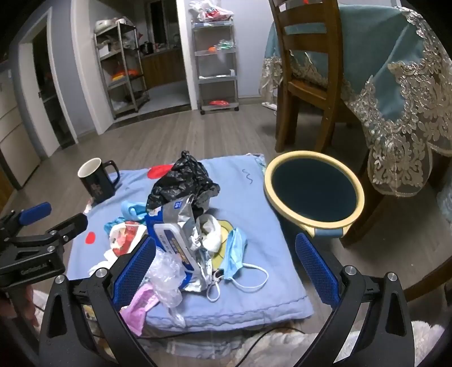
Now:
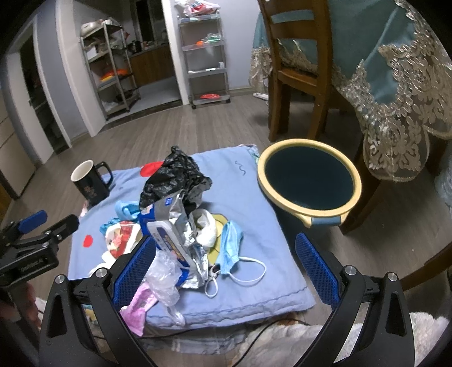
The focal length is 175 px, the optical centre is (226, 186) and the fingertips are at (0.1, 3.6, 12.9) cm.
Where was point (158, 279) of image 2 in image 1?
[162, 280]
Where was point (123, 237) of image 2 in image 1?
[127, 236]
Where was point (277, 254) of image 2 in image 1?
[280, 262]
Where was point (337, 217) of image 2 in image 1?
[339, 229]
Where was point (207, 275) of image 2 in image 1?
[211, 279]
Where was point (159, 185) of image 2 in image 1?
[168, 189]
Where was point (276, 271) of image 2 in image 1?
[278, 279]
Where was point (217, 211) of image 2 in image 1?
[223, 217]
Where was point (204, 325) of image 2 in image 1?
[204, 328]
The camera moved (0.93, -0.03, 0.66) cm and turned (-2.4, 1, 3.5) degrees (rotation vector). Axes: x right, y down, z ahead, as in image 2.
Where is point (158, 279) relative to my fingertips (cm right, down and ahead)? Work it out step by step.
Match in image 1: (162, 280)
Lens distortion: too large to triangulate
Depth ~ 20.2 cm
Right of the camera ~ -9.4 cm
Down from the camera ~ 12.8 cm
From the fingertips = (right, down, depth) - fingertips = (-9.4, 12.8, 20.2) - (0.1, 3.6, 12.9) = (-9.5, 9.2, 7.3) cm
If I closed now, would that point be between the fingertips? no
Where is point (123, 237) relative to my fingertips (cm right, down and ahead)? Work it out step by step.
Match in image 1: (127, 236)
Lens distortion: too large to triangulate
Depth ~ 29.1 cm
Right of the camera ~ -20.5 cm
Down from the camera ~ 10.1 cm
From the fingertips = (right, down, depth) - fingertips = (-20.5, 10.1, 29.1) - (0.1, 3.6, 12.9) = (-20.6, 6.5, 16.2) cm
If I closed now, would that point be between the fingertips? no
